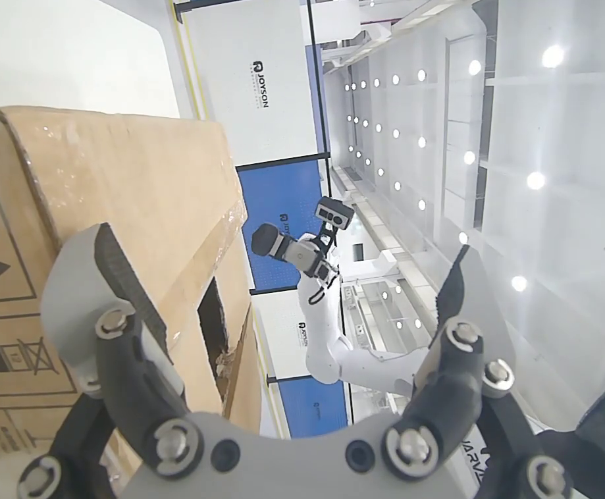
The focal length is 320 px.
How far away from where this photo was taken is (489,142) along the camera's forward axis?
190.41 inches

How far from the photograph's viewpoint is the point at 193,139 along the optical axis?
0.798ft

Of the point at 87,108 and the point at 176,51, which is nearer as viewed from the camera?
the point at 87,108

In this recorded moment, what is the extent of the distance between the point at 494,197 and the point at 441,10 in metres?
3.05

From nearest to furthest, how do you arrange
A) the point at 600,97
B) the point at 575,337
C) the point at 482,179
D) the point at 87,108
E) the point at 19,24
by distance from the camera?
the point at 19,24 → the point at 87,108 → the point at 600,97 → the point at 575,337 → the point at 482,179

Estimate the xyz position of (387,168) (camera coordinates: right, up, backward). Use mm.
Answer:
(1953, 1867, -7181)

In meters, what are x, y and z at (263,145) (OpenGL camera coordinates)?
(-0.375, 0.990, -2.949)

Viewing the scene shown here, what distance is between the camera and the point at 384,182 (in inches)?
287.42

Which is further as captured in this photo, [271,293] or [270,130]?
[271,293]

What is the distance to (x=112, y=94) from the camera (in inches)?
16.23

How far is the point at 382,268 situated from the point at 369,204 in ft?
5.38

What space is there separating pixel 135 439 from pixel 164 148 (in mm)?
162

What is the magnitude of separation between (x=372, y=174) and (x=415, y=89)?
2004 millimetres

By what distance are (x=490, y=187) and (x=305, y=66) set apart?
149.81 inches

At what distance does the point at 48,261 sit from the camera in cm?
9.0

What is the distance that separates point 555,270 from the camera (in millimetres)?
4114

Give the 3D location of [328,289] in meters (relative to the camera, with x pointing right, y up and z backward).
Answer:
(0.052, -0.082, -0.651)

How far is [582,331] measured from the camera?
3.83 meters

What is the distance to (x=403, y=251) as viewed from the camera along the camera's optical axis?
22.373 feet

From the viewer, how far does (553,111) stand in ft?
12.55

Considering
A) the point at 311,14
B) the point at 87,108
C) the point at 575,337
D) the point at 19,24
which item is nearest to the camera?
the point at 19,24

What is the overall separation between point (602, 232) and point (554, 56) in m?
2.21

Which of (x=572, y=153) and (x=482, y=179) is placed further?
(x=482, y=179)
